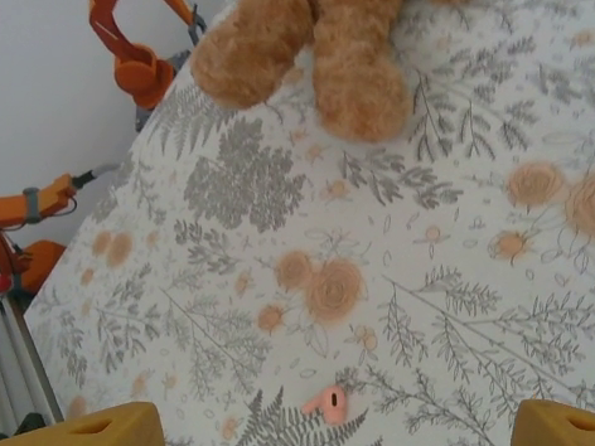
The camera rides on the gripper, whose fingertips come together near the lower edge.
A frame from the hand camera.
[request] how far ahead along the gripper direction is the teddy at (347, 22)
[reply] 30.0 centimetres.
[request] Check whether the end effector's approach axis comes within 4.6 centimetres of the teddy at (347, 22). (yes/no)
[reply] No.
